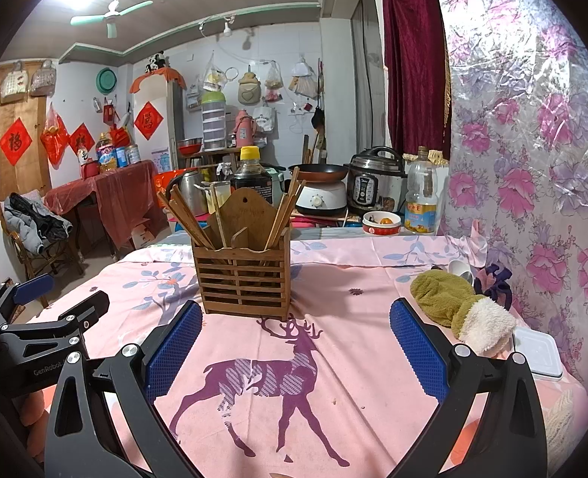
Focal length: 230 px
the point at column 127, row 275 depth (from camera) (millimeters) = 470
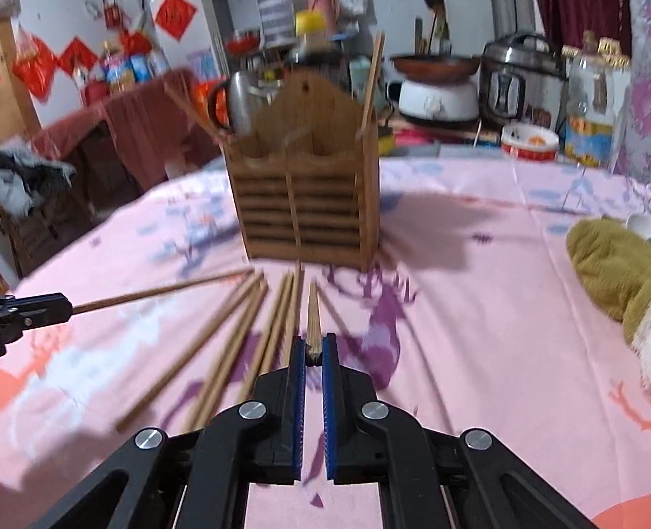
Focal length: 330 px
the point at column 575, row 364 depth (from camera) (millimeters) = 192
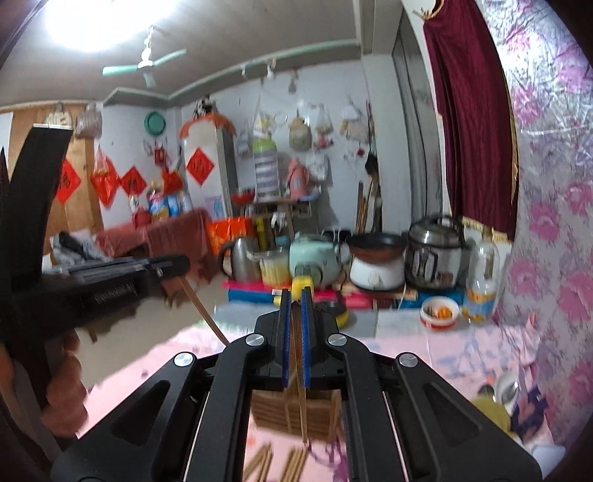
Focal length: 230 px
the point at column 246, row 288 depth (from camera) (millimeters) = 1022
